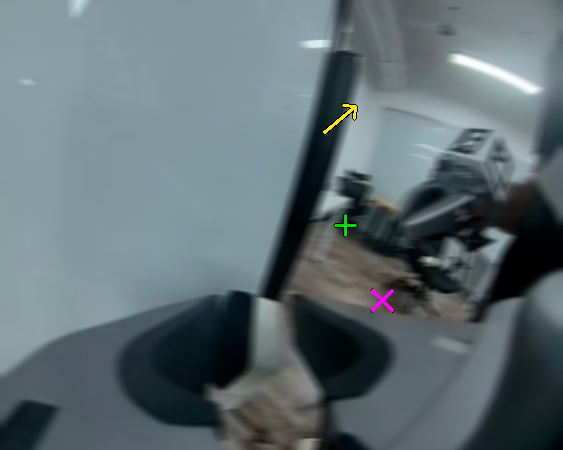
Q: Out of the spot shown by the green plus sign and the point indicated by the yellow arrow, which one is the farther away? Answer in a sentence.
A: For the spot shown by the green plus sign versus the point indicated by the yellow arrow, the deeper object is the spot shown by the green plus sign.
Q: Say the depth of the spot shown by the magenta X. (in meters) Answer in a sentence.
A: The camera sees the spot shown by the magenta X at a depth of 1.72 m.
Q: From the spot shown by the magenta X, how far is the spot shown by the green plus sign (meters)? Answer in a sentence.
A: The spot shown by the magenta X and the spot shown by the green plus sign sit about 1.83 m from each other.
